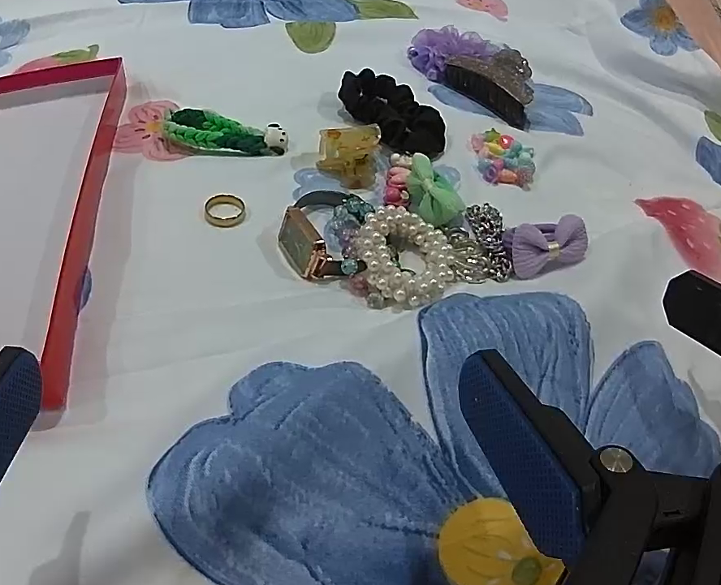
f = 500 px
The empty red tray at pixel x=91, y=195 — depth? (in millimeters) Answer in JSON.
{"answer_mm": 242}
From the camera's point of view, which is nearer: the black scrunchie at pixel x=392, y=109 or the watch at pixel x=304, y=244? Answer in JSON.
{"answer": "watch"}
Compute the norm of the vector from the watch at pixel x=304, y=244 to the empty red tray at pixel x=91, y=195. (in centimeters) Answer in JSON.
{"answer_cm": 12.1}
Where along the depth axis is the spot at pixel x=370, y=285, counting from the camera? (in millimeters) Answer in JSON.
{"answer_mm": 246}
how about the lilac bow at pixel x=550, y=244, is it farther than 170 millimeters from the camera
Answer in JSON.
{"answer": true}
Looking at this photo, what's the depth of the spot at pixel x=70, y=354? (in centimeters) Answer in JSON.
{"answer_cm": 19.1}
